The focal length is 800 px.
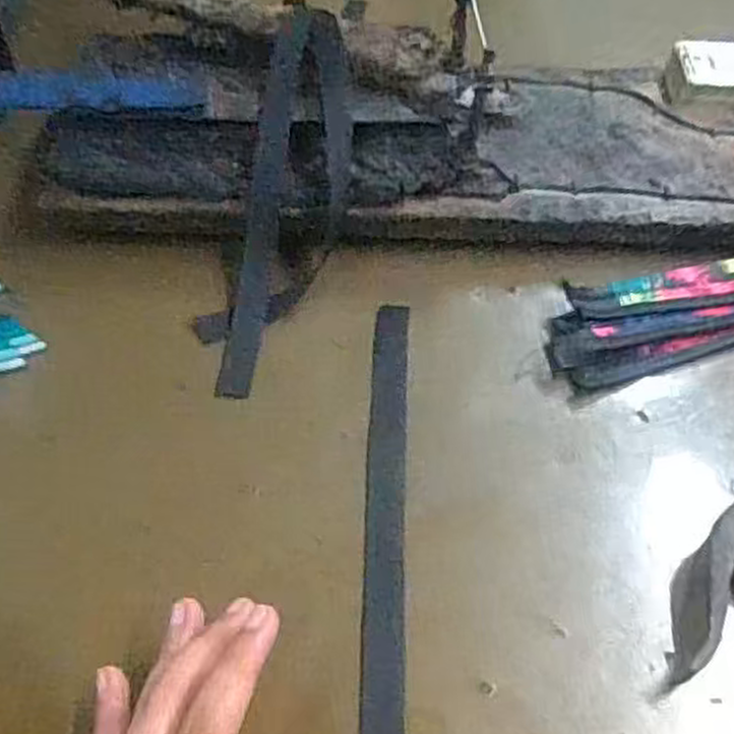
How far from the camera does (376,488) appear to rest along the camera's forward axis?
1.202 ft

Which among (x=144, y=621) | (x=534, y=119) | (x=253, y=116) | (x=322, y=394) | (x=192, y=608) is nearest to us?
(x=192, y=608)

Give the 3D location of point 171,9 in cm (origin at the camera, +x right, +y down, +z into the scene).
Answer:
(-11.7, -21.3, 47.7)

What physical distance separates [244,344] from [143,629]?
0.150 m

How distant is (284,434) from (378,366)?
6.1cm

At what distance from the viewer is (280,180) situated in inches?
17.04

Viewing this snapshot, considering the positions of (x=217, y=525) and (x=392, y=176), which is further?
(x=392, y=176)

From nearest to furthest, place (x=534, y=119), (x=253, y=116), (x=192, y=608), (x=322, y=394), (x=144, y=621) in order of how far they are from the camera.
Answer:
(x=192, y=608)
(x=144, y=621)
(x=322, y=394)
(x=253, y=116)
(x=534, y=119)

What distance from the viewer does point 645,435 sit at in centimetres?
38.8

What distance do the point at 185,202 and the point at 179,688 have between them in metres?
0.264

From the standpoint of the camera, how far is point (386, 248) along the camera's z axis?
0.433 metres

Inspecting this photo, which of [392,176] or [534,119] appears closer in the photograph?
[392,176]

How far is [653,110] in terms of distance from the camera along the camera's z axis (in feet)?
1.636

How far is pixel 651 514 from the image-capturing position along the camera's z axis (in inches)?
14.34

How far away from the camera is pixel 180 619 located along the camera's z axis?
11.53 inches

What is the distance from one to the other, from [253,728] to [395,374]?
178mm

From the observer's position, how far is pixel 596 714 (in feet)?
1.009

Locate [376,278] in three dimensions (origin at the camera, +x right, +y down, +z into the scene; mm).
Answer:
(5, -48, 430)

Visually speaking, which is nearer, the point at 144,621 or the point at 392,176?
the point at 144,621

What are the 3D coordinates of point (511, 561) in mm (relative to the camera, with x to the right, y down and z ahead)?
(62, 84, 346)

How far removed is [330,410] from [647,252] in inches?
7.74

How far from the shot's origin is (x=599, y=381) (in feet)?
1.321

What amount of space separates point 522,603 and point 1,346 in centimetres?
28.5
